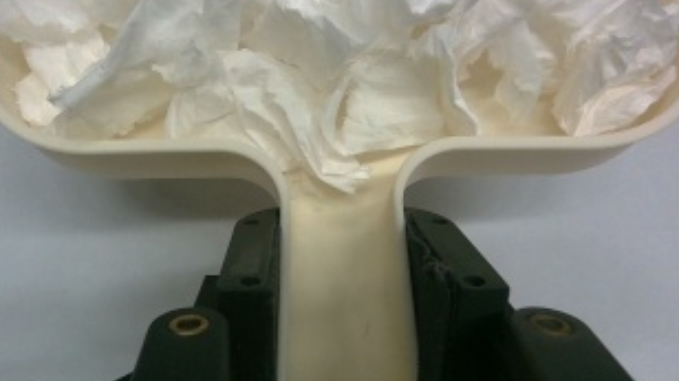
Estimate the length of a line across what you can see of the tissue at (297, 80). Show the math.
True span: about 15.2 cm
Opposite edges: (23, 80), (673, 80)
Span in the image = 673 - 23 = 650 px
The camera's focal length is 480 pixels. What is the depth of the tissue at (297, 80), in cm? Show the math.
Depth = focal length * true span / span in the image = 480 * 15.2 / 650 = 11.2 cm
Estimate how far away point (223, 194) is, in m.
0.173
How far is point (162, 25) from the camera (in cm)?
11.7
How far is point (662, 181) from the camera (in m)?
0.184
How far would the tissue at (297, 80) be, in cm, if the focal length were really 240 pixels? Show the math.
Depth = focal length * true span / span in the image = 240 * 15.2 / 650 = 5.6 cm
